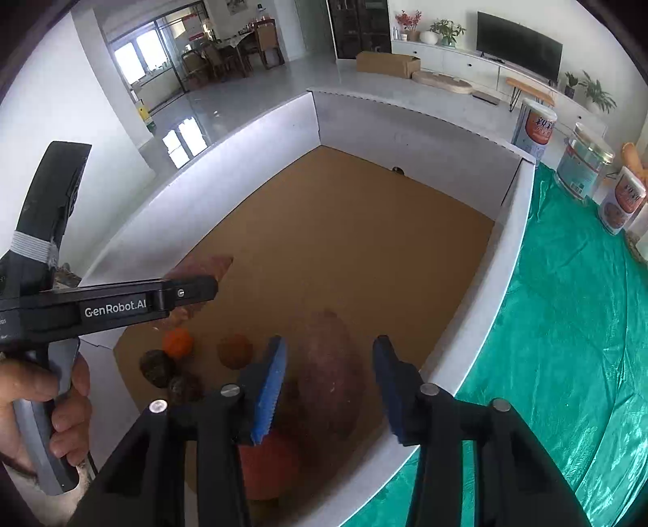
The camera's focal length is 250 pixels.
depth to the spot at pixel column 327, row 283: 239 mm
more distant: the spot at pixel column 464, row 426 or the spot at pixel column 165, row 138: the spot at pixel column 165, row 138
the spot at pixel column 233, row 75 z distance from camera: 2765 mm
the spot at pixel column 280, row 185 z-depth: 323 mm
